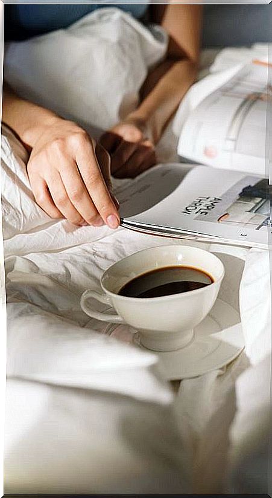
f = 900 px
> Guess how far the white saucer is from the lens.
approximately 28.9 inches
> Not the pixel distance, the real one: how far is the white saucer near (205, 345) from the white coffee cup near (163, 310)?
approximately 1.9 inches
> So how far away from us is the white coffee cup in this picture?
approximately 28.3 inches
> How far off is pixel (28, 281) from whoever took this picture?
approximately 31.7 inches
